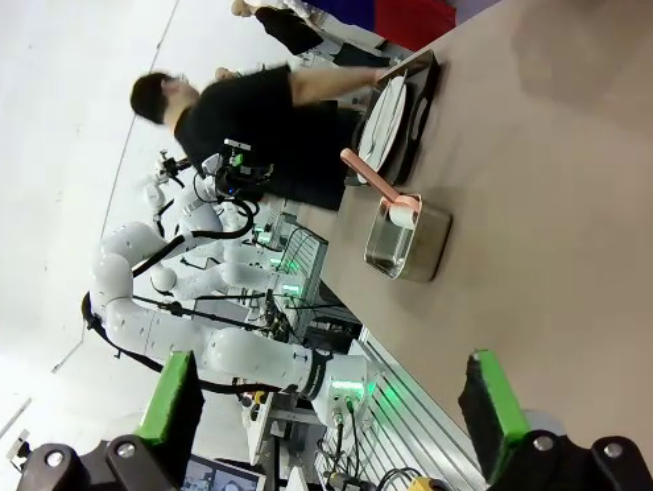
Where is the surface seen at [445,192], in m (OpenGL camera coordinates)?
(0.180, 0.081, -0.710)

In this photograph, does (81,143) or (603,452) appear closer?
(603,452)

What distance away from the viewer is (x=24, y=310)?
4684 millimetres

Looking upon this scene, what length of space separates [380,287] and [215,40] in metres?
4.565

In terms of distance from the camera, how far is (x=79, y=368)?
14.499 feet

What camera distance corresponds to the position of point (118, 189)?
15.471ft

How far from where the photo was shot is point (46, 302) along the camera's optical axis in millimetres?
4731

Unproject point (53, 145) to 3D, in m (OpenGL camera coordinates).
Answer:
(-2.927, 1.047, -4.474)

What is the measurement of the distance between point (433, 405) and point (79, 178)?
188.75 inches

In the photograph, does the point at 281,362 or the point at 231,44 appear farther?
the point at 231,44

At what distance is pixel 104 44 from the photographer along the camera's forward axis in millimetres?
4390

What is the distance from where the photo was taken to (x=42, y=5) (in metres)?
4.134

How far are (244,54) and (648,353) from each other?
197.81 inches

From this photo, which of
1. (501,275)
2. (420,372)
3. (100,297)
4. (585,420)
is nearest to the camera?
(585,420)

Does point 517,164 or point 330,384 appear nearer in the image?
point 517,164

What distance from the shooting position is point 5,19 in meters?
4.044

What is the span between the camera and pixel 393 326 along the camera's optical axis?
0.758 meters

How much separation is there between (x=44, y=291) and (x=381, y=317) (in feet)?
16.683

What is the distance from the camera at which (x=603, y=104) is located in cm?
40.4

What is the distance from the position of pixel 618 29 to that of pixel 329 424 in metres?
1.036

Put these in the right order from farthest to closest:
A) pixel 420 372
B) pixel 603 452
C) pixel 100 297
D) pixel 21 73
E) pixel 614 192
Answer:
1. pixel 21 73
2. pixel 100 297
3. pixel 420 372
4. pixel 614 192
5. pixel 603 452

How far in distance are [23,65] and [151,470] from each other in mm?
5643

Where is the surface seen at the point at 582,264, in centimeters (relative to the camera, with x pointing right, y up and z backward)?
(23.1, -1.8, -39.1)
